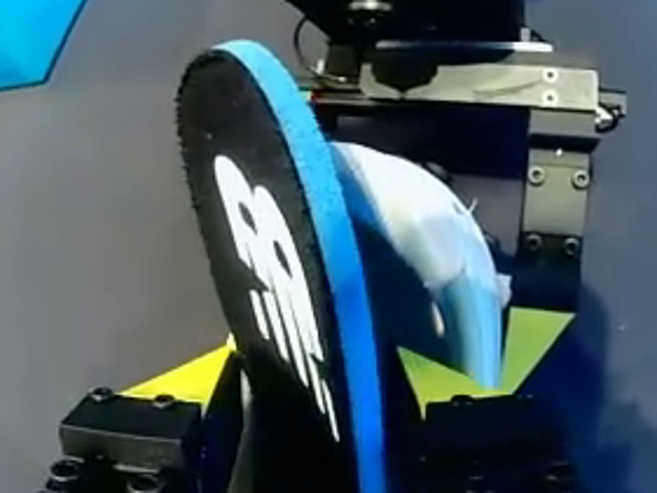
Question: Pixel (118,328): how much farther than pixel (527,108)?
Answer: 12 cm

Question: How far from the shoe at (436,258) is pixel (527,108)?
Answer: 6 cm

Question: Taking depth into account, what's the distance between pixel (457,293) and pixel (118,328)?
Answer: 20 cm

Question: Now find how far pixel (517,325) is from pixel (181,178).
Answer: 19 cm

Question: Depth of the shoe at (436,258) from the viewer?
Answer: 11 cm

